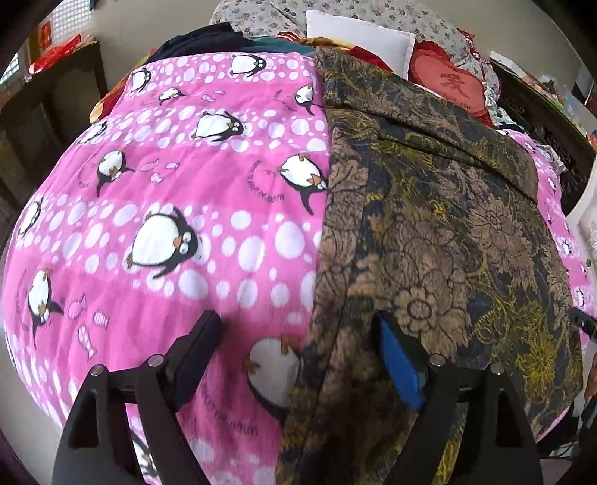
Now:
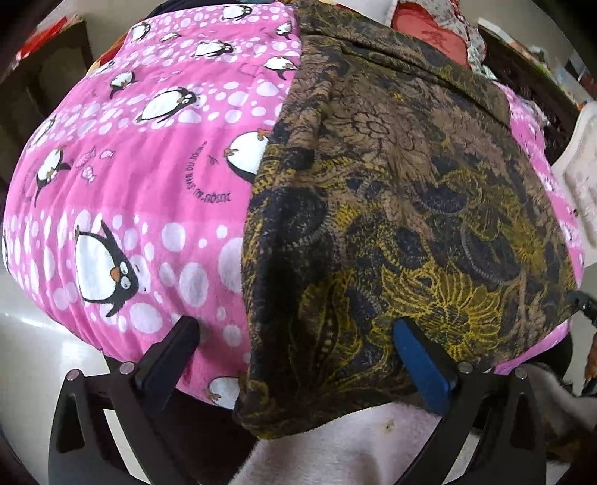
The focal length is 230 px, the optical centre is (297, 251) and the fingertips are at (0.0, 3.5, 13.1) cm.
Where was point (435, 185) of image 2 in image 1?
[465, 345]
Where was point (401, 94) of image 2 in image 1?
[442, 202]
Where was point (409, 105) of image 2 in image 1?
[450, 219]
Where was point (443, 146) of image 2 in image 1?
[480, 277]
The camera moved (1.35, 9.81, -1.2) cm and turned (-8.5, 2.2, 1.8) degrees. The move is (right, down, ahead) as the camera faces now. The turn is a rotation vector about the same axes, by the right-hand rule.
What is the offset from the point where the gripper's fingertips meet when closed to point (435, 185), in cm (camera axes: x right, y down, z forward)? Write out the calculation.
Same point in image 1: (465, 345)
Lens distortion: too large to triangulate
Depth ≈ 14.9 cm
Right of the camera ≈ 10.6 cm
Down from the camera ≈ -5.0 cm
Offset = (right, down, depth) − fingertips = (10.6, -5.0, 14.9) − (0.0, 3.5, 13.1) = (10.6, -8.5, 1.8) cm
Between the fingers? no
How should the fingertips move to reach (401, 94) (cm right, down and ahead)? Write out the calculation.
Same point in image 1: (442, 202)
Lens distortion: too large to triangulate
Depth ≈ 19.6 cm
Right of the camera ≈ 11.8 cm
Down from the camera ≈ -17.7 cm
Offset = (right, down, depth) − fingertips = (11.8, -17.7, 19.6) − (0.0, 3.5, 13.1) = (11.8, -21.2, 6.5) cm
Between the fingers? no
